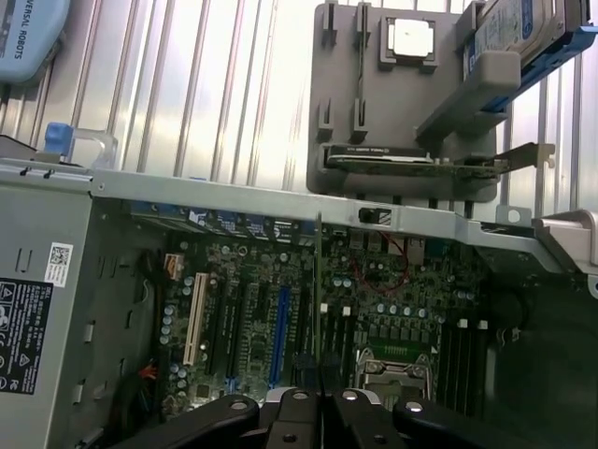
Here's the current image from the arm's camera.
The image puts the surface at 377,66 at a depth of 404 mm.
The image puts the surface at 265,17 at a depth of 419 mm.
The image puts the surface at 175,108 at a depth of 401 mm.
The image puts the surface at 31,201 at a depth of 221 mm.
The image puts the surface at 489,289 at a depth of 371 mm.
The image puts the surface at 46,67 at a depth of 395 mm.
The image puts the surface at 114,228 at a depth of 255 mm.
